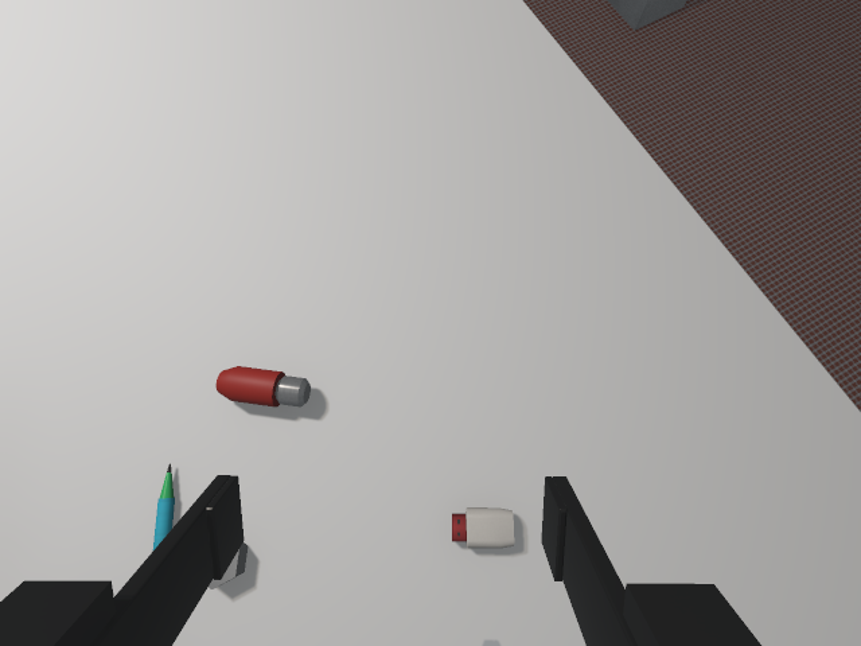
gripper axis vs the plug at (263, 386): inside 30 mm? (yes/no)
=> no
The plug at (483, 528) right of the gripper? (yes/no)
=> yes
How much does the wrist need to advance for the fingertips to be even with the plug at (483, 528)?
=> 82 mm
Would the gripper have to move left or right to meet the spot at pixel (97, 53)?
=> left
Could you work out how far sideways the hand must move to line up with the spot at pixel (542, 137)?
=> 75 mm right
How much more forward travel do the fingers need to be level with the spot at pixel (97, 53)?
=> 236 mm
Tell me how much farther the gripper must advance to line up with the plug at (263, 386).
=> 108 mm
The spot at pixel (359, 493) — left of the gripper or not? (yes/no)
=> yes
